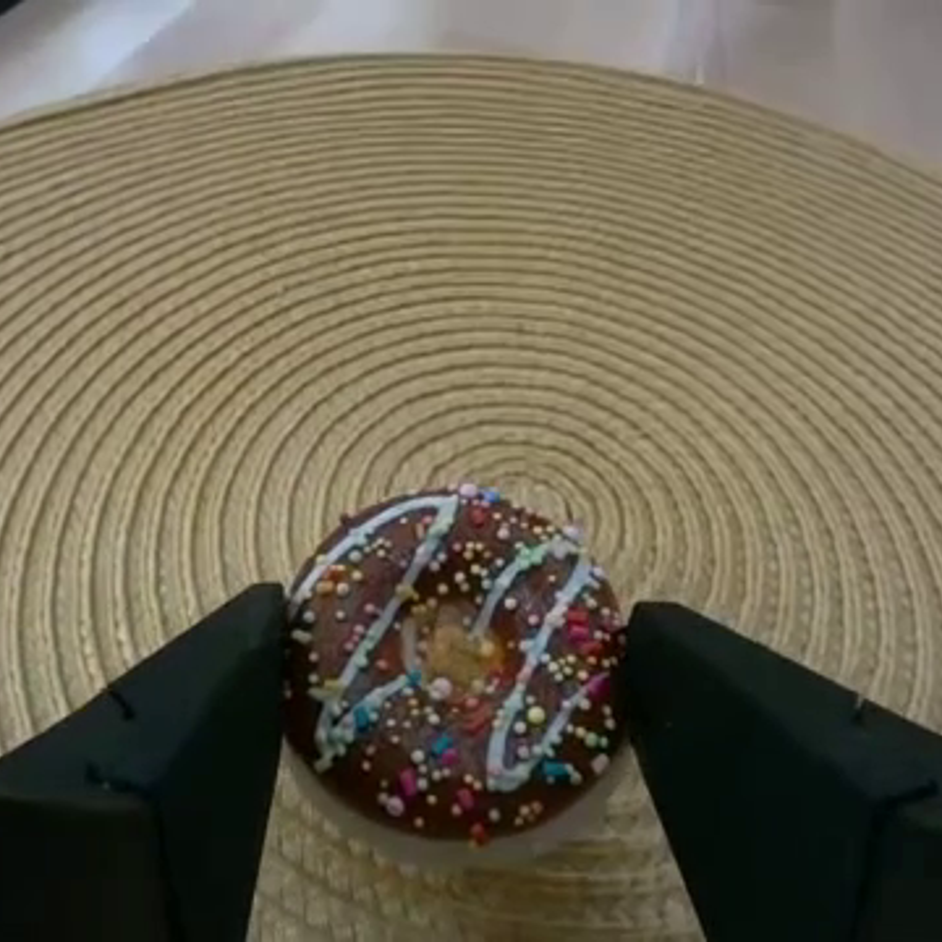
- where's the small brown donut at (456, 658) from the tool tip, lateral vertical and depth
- 0.001 m to the left / 0.001 m down / 0.006 m back
